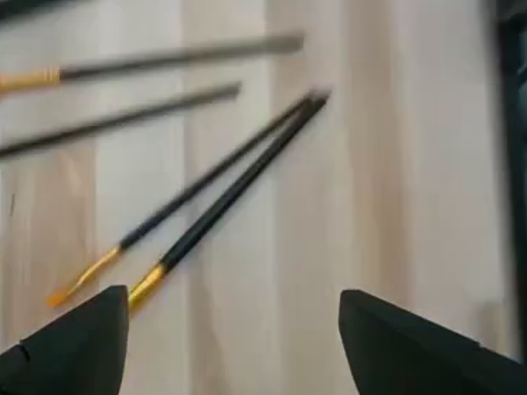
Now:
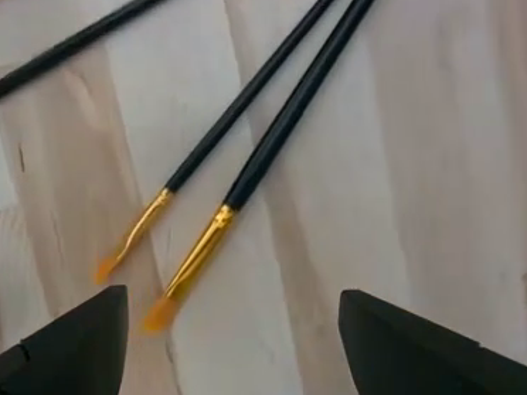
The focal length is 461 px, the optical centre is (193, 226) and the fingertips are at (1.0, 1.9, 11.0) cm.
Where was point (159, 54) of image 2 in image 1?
[132, 154]
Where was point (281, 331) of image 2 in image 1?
[181, 378]
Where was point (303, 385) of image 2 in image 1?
out of view
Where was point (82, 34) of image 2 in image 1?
[80, 127]
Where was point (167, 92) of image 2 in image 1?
[131, 180]
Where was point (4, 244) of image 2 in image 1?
out of view
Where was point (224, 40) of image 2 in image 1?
[178, 154]
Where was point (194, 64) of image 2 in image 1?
[155, 165]
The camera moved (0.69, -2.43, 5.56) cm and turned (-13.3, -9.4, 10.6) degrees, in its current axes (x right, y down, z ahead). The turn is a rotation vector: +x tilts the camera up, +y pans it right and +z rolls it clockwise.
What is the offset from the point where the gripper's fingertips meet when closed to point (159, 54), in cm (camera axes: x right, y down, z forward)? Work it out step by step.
Match in image 1: (132, 154)
Lens distortion: small
Without the rotation = (132, 154) rotated by (13.3, 9.4, -10.6) degrees = (183, 46)
Parallax in x = 183 - 159 = 24 px
Pixels from centre = 183 - 193 = -10 px
Depth = (focal length * move right - pixels from centre * move ahead) / parallax = (461 * 0.69 - (-10) * 5.56) / 24 = (318.09 - (-55.6)) / 24 = 373.69 / 24 = 15.6 cm
Right of the camera = (x - centre x) * depth / focal length = (159 - 193) * 15.6 / 461 = -1.2 cm
Down from the camera = (y - centre y) * depth / focal length = (54 - 226) * 15.6 / 461 = -5.8 cm
Offset = (right, down, depth) - fingertips = (-1.2, -5.8, 15.6) - (1.0, 1.9, 11.0) = (-2.2, -7.7, 4.6) cm
Between the fingers? no
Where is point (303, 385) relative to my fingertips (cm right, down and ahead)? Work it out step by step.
Match in image 1: out of view, so can't triangulate
Depth by eye: about 17.5 cm
Right of the camera = (x - centre x) * depth / focal length = (303 - 193) * 17.5 / 461 = 4.2 cm
Down from the camera = (y - centre y) * depth / focal length = (385 - 226) * 17.5 / 461 = 6.0 cm
Offset = (right, down, depth) - fingertips = (4.2, 6.0, 17.5) - (1.0, 1.9, 11.0) = (3.2, 4.1, 6.5) cm
Between the fingers? no
